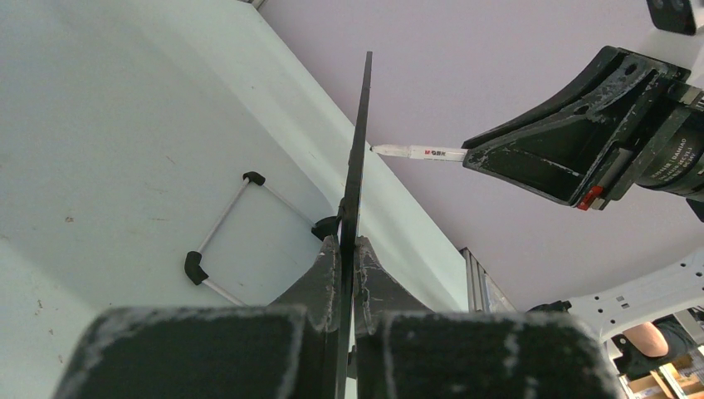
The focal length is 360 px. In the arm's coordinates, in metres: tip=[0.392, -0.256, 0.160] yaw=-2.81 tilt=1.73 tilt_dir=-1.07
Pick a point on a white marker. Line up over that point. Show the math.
White marker: pixel (407, 151)
Going straight down, the gripper lands at: (166, 380)
Gap right in the picture ≈ 0.051 m
Gap up in the picture ≈ 0.135 m
Picture right, in the arm's axes = (cos(yaw), sin(yaw)) = (cos(-2.81), sin(-2.81)) = (-0.946, -0.326)
Picture up, in the arm's axes = (-sin(yaw), cos(yaw)) = (0.326, -0.946)
Move = gap right × picture right + gap up × picture up = 0.051 × (-0.946, -0.326) + 0.135 × (0.326, -0.946) = (-0.004, -0.144) m
Target = tip + move = (0.392, -0.256) + (-0.004, -0.144) = (0.388, -0.400) m
Distance to move = √((-0.004)² + (-0.144)²) = 0.144 m
Lined up to begin with (within 0.02 m)? 0.144 ≥ 0.02, so no
